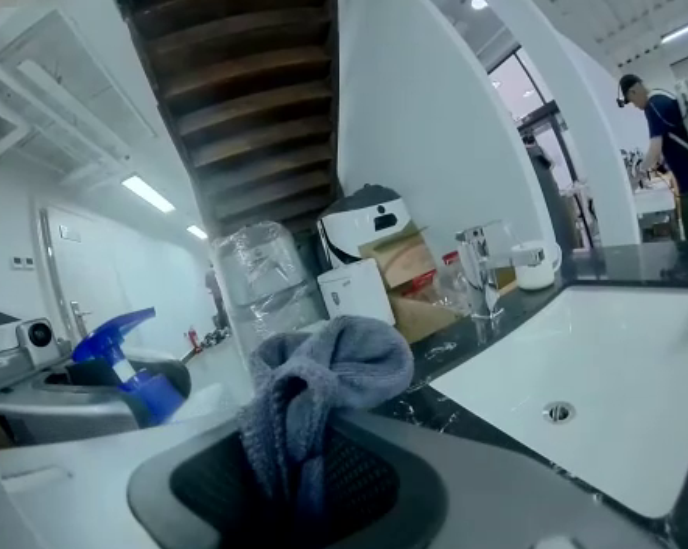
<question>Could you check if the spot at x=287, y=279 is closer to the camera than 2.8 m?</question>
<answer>yep</answer>
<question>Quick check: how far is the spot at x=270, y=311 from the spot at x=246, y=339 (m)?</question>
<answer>0.23 m</answer>
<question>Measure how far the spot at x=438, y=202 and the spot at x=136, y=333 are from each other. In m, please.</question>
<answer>2.97 m</answer>
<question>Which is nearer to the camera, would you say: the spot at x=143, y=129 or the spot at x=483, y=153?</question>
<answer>the spot at x=483, y=153</answer>
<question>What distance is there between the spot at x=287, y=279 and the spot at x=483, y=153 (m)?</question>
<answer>1.18 m</answer>
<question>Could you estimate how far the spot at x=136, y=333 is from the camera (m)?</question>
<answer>1.84 m</answer>
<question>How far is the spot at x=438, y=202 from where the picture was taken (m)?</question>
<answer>1.34 m</answer>
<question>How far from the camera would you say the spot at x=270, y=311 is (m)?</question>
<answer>1.26 m</answer>
